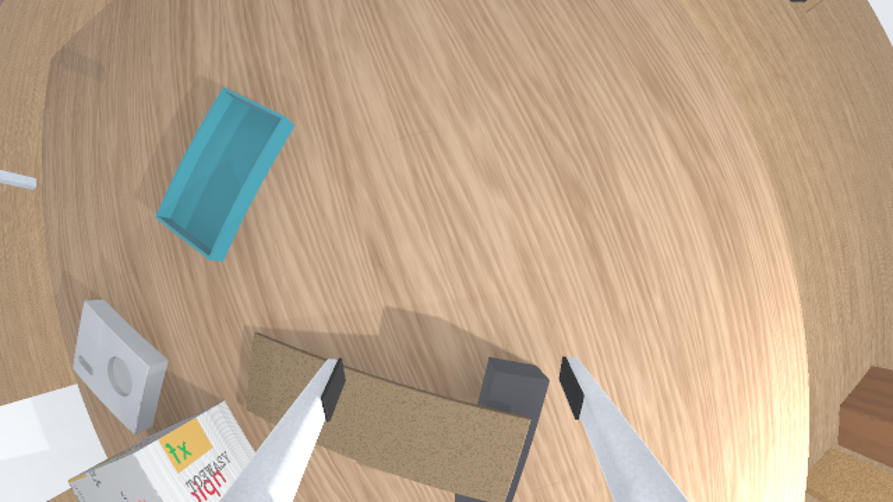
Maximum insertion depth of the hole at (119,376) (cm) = 0.7
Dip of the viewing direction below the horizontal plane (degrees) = 88
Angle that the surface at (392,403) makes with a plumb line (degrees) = 78
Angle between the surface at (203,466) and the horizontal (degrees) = 90
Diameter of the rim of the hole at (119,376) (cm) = 3.5
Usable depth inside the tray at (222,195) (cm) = 1.5
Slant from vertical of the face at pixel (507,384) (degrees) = 90
